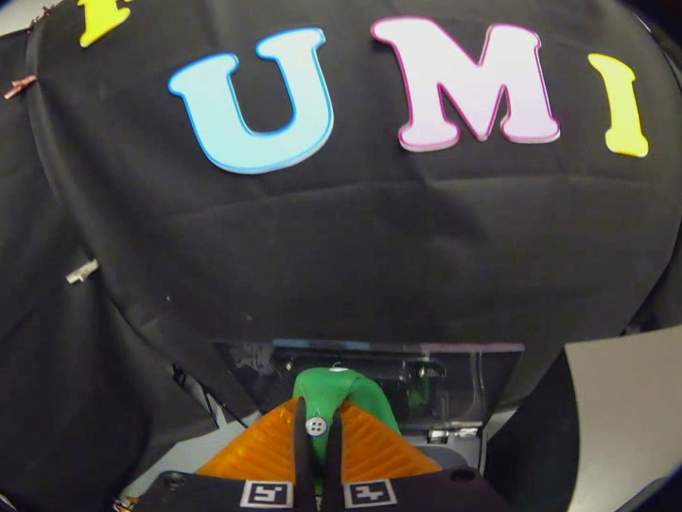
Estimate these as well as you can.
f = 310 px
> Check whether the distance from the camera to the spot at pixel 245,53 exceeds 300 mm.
Yes.
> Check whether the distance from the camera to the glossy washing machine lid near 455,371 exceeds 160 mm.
Yes.
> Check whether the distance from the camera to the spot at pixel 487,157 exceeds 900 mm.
No.
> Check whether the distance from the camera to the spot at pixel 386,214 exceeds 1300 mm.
No.
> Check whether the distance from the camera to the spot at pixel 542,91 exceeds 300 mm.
Yes.
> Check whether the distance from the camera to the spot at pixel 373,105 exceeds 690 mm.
No.
